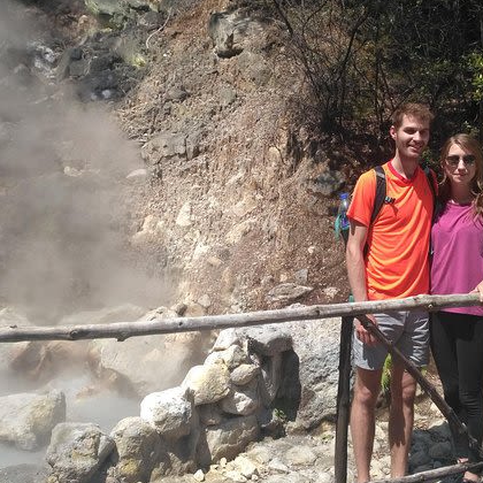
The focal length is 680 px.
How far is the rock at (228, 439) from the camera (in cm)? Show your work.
Edges: (205, 446), (260, 429)
Actual span ≈ 34.0 cm
Span in pixels = sqrt((260 - 205)^2 + (446 - 429)^2) = 58 px
Distance from the camera = focal length * actual span / span in pixels = 680 * 34.0 / 58 = 398.6 cm
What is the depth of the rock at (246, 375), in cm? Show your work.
Edges: (230, 382), (258, 366)
Actual span ≈ 19.8 cm
Span in pixels = sqrt((258 - 230)^2 + (382 - 366)^2) = 32 px
Distance from the camera = focal length * actual span / span in pixels = 680 * 19.8 / 32 = 420.8 cm
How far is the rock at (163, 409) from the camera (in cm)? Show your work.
Edges: (139, 412), (193, 412)
Actual span ≈ 30.3 cm
Span in pixels = 193 - 139 = 54 px
Distance from the camera = focal length * actual span / span in pixels = 680 * 30.3 / 54 = 381.6 cm
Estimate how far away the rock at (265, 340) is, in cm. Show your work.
Edges: (246, 339), (292, 339)
Actual span ≈ 29.8 cm
Span in pixels = 292 - 246 = 46 px
Distance from the camera = focal length * actual span / span in pixels = 680 * 29.8 / 46 = 440.5 cm
